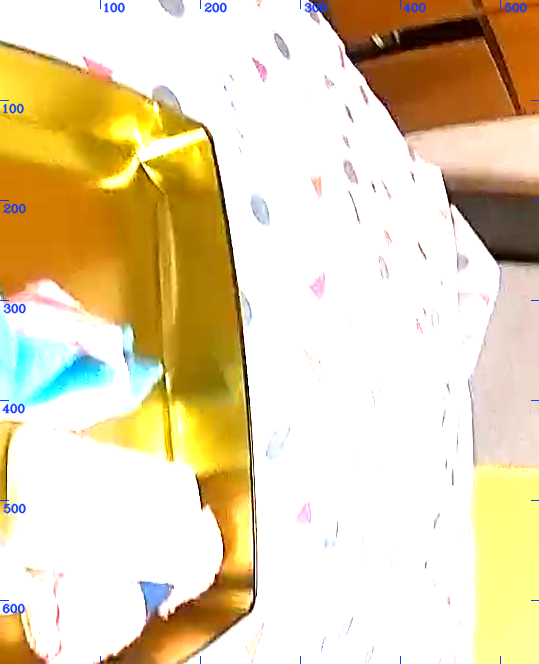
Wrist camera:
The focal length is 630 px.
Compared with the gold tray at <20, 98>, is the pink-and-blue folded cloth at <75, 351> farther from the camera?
no
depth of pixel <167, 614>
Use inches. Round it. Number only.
12
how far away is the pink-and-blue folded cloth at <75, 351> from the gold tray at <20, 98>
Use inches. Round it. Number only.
6
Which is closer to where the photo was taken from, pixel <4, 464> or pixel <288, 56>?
pixel <4, 464>
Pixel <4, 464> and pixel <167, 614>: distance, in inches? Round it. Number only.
5
